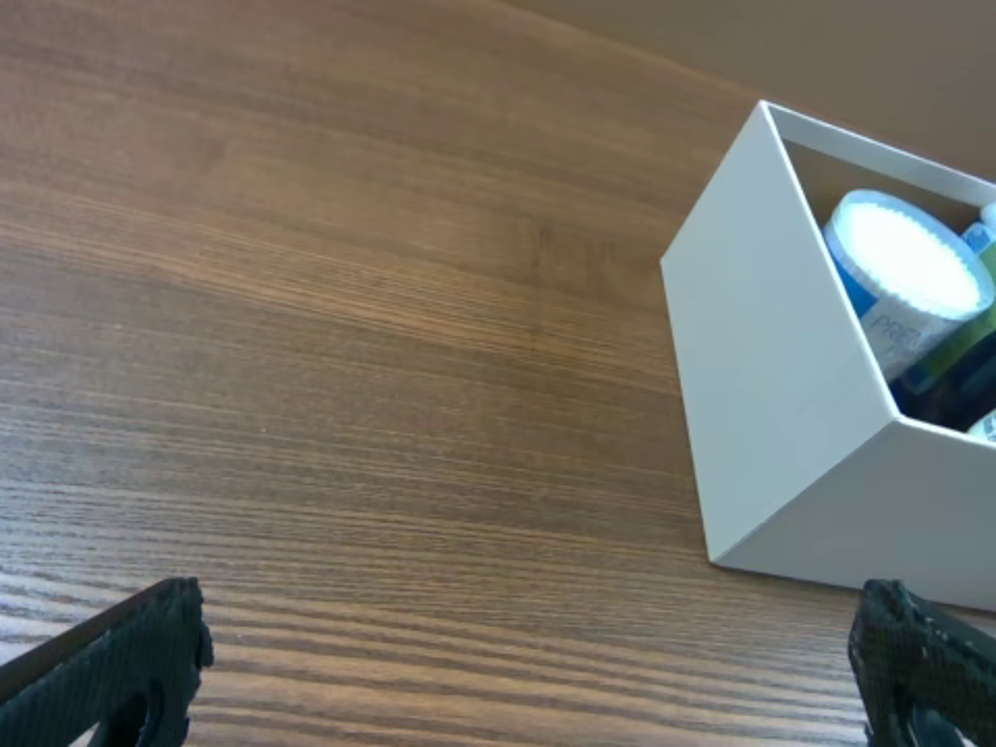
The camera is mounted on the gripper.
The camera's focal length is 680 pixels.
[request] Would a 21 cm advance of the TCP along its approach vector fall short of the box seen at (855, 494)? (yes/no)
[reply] No
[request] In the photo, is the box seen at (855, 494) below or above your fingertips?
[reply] Above
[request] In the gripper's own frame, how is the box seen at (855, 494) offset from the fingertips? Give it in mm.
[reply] 107 mm right, 61 mm down, 111 mm forward
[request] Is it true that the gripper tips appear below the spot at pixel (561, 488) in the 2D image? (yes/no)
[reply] Yes
